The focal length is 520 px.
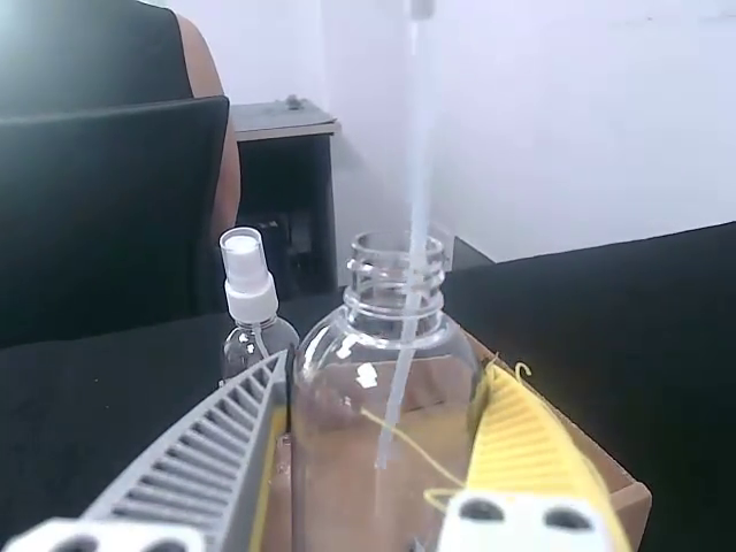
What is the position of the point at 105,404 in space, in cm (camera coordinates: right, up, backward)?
(-17.5, -9.5, -36.8)

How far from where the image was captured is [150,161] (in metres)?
0.607

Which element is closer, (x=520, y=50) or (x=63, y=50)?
(x=63, y=50)

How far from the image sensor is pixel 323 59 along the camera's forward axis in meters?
1.612

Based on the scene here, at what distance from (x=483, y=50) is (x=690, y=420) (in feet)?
3.122

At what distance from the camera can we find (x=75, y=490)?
0.298 metres

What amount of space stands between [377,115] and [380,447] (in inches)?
59.50

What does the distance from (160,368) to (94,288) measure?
293mm

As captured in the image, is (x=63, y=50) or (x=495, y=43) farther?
(x=495, y=43)

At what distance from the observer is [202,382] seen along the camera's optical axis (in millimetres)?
390

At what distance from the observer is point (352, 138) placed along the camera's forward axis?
160.1 centimetres

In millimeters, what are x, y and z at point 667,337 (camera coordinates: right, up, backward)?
(265, -58, -445)

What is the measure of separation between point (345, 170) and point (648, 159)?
950mm

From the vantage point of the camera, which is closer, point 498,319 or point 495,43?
point 498,319

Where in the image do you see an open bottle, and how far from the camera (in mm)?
(390, 380), 100 mm

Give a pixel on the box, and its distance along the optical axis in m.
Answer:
(621, 497), 0.213 m

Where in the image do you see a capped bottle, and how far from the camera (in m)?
(246, 303), 0.234 m

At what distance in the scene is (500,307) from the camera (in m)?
0.498

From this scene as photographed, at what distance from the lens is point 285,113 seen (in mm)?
1585

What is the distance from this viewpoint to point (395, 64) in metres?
1.447
